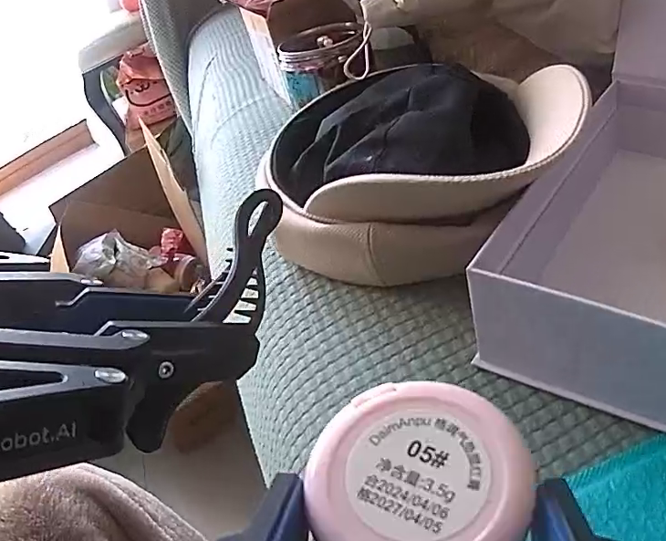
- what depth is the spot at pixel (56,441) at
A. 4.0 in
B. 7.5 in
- A
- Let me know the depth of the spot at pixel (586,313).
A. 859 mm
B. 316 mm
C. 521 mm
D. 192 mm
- D
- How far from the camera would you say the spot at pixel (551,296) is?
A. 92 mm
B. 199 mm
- B
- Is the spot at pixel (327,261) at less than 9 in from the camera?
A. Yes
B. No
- B
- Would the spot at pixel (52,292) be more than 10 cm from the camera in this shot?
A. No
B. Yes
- B
